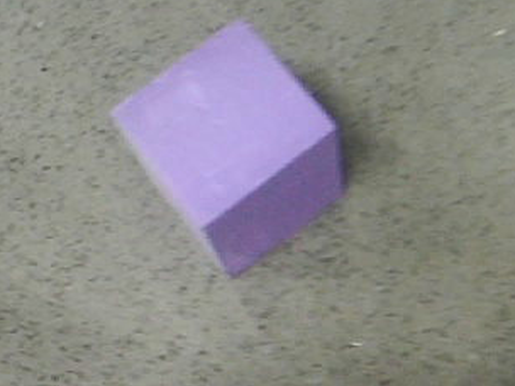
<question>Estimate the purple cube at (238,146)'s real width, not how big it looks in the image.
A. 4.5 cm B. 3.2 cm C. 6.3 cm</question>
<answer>C</answer>
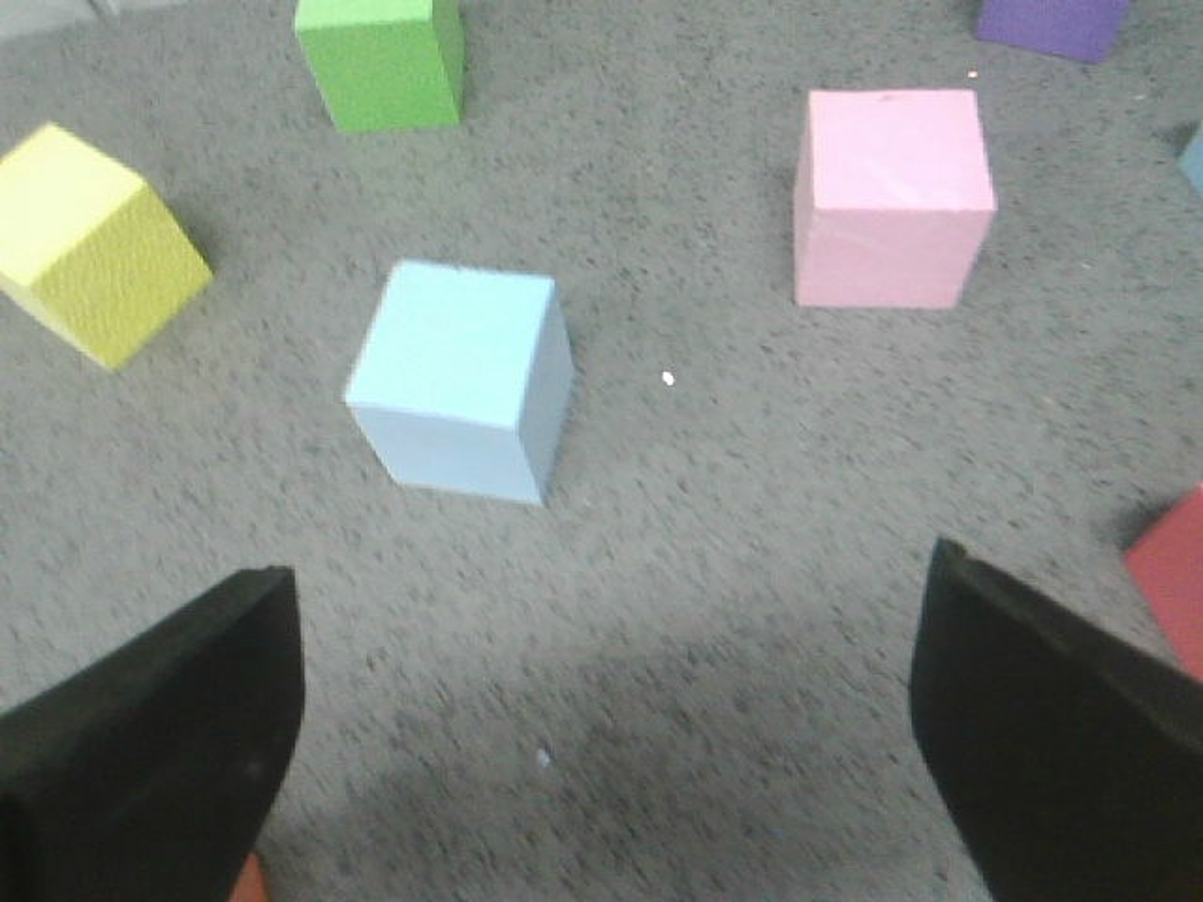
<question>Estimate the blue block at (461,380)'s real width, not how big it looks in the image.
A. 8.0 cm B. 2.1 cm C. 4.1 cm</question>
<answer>A</answer>
